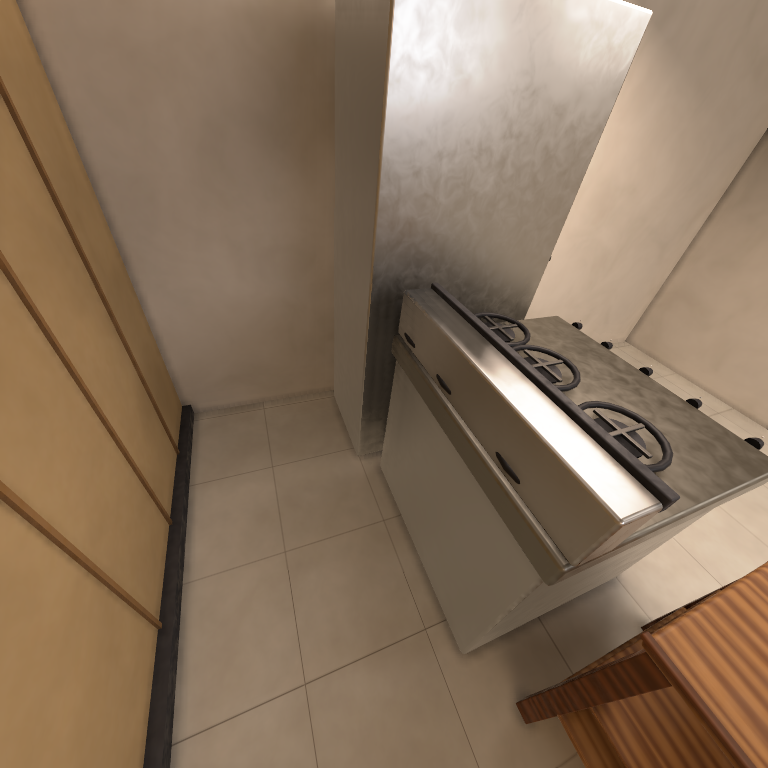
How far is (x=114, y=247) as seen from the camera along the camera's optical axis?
143.0 centimetres

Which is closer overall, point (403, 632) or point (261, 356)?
point (403, 632)

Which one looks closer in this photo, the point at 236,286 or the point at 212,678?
the point at 212,678

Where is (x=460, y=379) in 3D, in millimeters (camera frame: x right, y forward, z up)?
(235, 1007, 14)

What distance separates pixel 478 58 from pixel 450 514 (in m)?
1.47

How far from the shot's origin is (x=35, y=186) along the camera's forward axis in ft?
3.06

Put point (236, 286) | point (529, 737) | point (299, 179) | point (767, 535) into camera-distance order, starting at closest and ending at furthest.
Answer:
point (529, 737) → point (299, 179) → point (236, 286) → point (767, 535)

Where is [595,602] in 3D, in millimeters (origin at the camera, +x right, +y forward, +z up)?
(982, 1521, -1015)

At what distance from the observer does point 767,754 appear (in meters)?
0.57

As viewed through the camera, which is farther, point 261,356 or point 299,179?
point 261,356

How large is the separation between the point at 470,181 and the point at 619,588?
1.95 m

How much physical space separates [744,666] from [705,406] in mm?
2919

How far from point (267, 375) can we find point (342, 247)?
101.8 centimetres

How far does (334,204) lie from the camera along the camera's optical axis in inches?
65.54

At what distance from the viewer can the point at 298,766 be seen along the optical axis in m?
1.06

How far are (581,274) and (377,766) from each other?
121.98 inches

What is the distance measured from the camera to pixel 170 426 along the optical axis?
5.850 feet

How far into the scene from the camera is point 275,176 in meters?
1.50

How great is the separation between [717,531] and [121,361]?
10.320 ft

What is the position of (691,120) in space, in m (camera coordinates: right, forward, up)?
(1.972, 2.100, 1.690)

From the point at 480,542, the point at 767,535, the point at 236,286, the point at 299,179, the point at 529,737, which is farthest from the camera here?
the point at 767,535

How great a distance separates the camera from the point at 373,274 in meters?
1.29

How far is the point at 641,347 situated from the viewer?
133.44 inches
